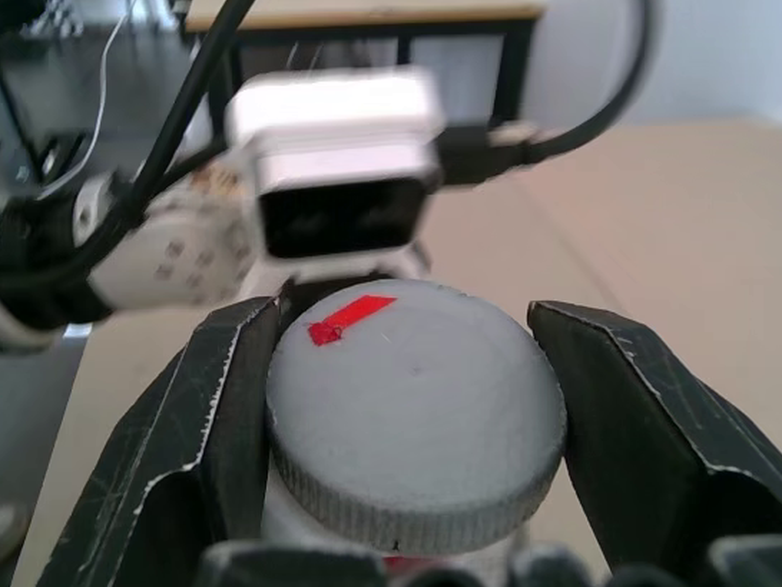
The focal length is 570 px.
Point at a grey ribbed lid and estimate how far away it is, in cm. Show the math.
Location: (418, 427)
Edge pixels: (269, 418), (565, 418)
Size in the image = 565 - 269 = 296 px
Physical size ≈ 4.3 cm
Depth = focal length · physical size / size in the image = 570 · 4.3 / 296 = 8.3 cm
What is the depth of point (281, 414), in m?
0.084
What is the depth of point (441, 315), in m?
0.101
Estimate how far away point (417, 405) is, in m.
0.084
